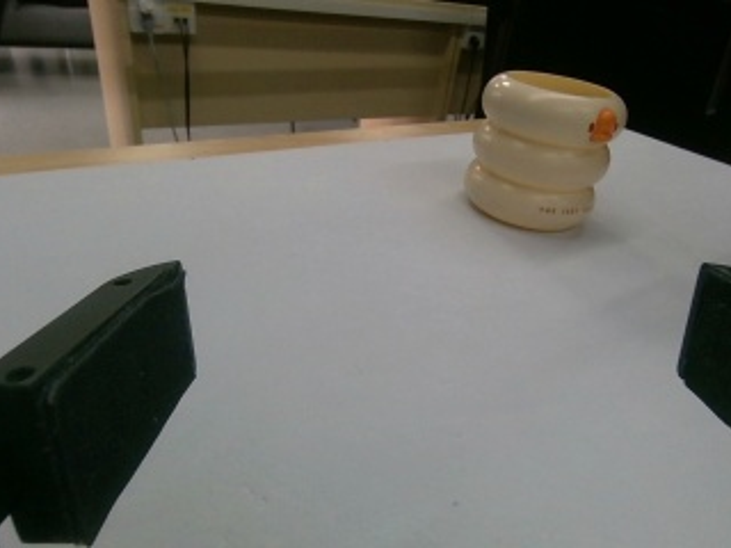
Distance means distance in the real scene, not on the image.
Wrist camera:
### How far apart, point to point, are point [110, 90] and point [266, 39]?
I'd say 1.8 ft.

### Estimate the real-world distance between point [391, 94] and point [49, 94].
6.7 ft

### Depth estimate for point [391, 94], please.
The depth is 6.0 ft.

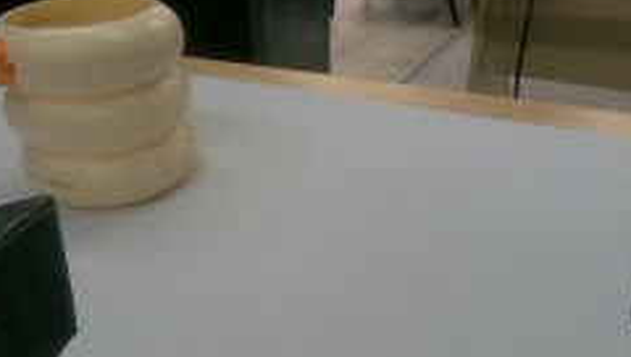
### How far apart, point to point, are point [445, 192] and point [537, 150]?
I'd say 0.3 ft.

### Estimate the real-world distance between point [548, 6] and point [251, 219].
4.5 ft

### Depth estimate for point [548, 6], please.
The depth is 4.8 ft.

